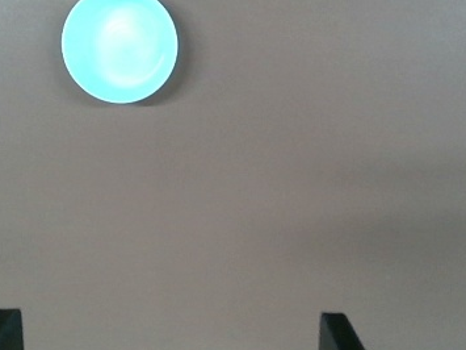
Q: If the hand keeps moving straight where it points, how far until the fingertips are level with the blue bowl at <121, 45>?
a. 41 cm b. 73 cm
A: a
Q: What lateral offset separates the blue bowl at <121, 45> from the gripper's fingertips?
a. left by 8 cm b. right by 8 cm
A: a
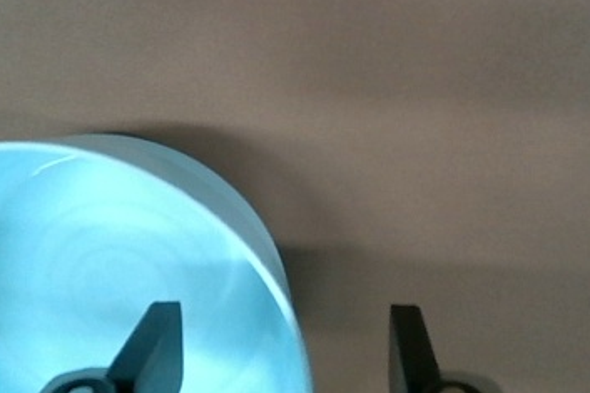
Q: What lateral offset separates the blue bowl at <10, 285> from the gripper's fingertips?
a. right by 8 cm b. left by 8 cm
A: b
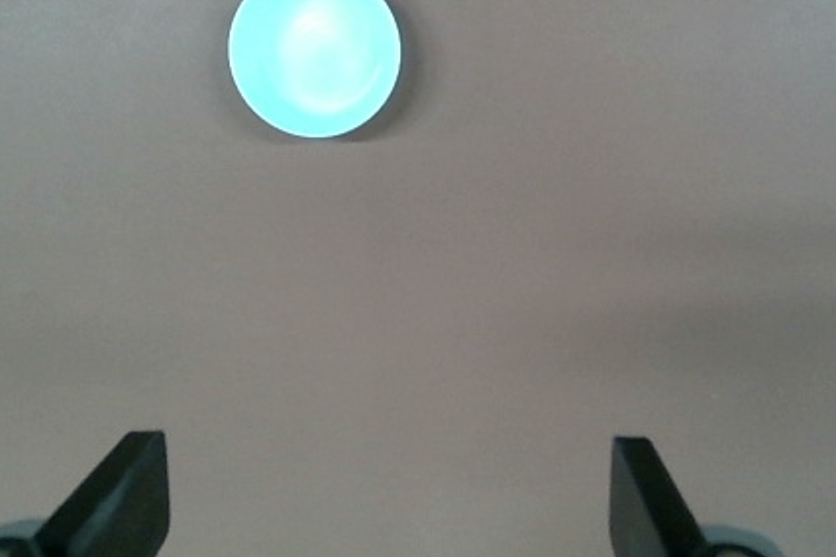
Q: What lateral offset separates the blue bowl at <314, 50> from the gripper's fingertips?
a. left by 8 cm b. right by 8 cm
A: a
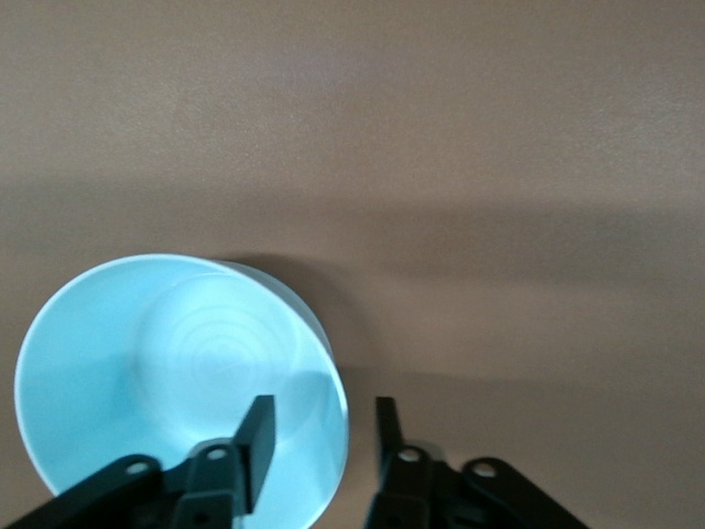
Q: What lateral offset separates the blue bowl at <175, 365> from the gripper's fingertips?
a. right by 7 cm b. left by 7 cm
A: b
